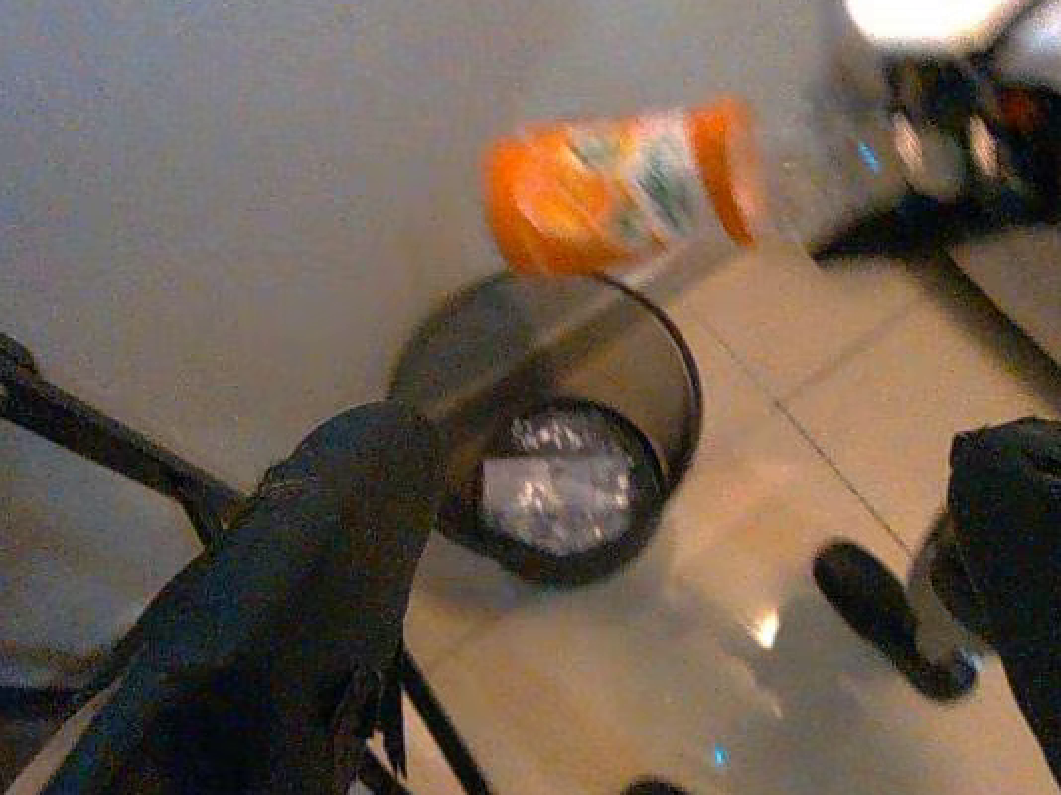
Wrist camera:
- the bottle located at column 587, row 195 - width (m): 0.052
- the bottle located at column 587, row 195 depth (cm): 28.0
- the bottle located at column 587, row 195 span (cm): 9.9
